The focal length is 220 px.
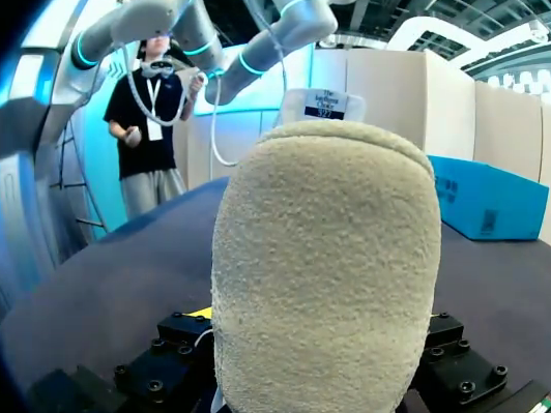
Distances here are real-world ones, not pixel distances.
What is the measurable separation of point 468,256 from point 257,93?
5.653 feet

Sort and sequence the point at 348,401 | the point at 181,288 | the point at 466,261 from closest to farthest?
the point at 348,401, the point at 181,288, the point at 466,261

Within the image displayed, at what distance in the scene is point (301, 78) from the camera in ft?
4.74

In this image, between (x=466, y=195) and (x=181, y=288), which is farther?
(x=466, y=195)

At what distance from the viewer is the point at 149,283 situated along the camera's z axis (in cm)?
18.7

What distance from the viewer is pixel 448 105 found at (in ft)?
4.04

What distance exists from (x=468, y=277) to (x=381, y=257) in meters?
0.24

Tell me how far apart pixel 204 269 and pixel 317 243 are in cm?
19.9

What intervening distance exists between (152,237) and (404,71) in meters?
1.91

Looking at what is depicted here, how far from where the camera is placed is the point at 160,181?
3.549 ft

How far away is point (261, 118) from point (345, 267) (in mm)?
1882

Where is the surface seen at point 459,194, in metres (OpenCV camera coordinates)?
(0.352, -0.032, 0.313)

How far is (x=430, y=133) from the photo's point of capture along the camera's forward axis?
1281 millimetres

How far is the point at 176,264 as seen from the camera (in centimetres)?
22.6

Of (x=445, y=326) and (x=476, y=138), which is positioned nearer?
(x=445, y=326)

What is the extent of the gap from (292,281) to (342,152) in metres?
0.03

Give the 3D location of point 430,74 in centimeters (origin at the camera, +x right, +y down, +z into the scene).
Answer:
(113.1, -108.3, 114.5)

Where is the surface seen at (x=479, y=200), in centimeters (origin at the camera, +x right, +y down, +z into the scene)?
(34.6, -1.9, 25.4)

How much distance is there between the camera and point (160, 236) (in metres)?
0.30

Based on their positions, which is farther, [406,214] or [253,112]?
[253,112]

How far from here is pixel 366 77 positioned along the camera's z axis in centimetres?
150.3

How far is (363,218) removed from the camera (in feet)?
0.15

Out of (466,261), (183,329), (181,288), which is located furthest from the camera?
(466,261)
